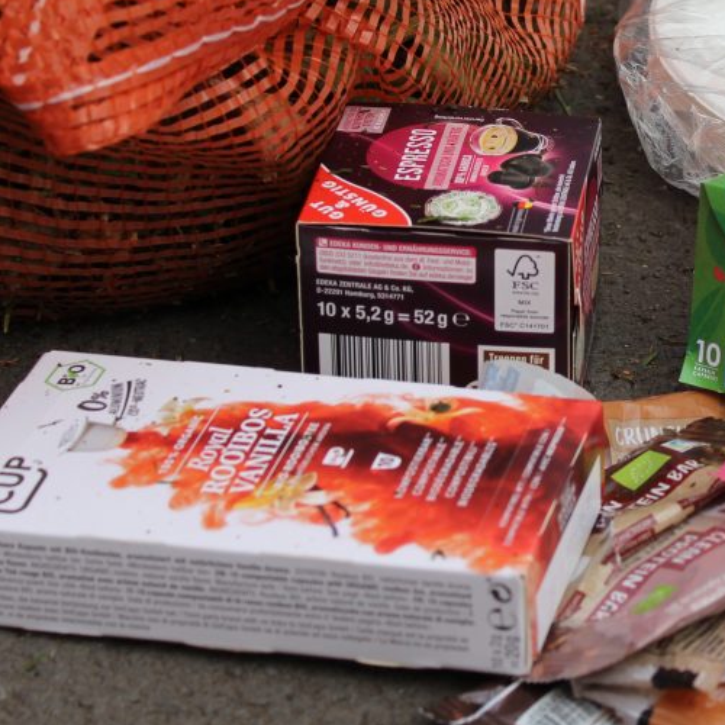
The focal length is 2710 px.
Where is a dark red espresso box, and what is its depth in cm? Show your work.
Location: (451, 244)
Edge pixels: (302, 299), (601, 189)
Size in pixels = sqrt((601 - 302)**2 + (299 - 189)**2) = 319 px
Real size ~ 9.3 cm
Distance = focal length * real size / size in pixels = 2710 * 9.3 / 319 = 79.0 cm
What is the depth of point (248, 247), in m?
0.85
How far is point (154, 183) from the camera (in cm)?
82.0
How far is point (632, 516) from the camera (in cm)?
75.2
